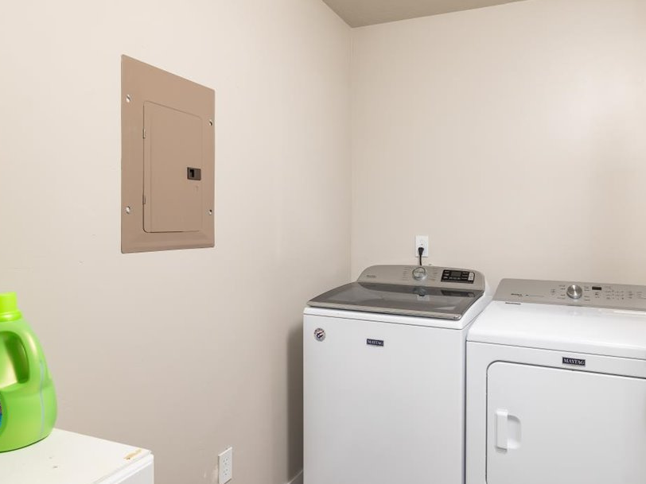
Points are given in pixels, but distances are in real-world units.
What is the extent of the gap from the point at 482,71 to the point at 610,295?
128 centimetres

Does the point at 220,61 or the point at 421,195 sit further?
the point at 421,195

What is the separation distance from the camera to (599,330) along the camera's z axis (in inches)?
59.9

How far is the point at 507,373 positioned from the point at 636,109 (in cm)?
142

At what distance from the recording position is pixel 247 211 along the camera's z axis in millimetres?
1819

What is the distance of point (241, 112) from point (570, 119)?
60.3 inches

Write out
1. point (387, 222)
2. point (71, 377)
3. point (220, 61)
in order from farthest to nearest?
point (387, 222), point (220, 61), point (71, 377)

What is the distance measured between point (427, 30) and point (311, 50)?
2.21ft

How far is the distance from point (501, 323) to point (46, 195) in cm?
149

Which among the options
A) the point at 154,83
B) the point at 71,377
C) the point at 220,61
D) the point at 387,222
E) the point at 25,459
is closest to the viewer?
the point at 25,459

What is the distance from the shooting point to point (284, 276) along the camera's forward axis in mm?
2035

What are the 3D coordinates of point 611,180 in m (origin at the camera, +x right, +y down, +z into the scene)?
(1.36, -0.29, 2.02)

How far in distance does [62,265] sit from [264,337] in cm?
88

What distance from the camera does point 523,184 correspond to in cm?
221

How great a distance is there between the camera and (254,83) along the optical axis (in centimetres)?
186

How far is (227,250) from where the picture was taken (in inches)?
67.4

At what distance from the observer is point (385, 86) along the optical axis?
2.57 m

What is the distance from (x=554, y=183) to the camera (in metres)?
2.14

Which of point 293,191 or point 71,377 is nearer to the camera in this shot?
point 71,377

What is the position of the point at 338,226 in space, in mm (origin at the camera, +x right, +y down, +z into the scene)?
(94, -84, 2516)

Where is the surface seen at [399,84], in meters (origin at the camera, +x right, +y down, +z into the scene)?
(0.43, -0.86, 2.52)

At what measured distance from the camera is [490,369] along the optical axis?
1.57 metres

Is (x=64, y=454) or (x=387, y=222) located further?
(x=387, y=222)
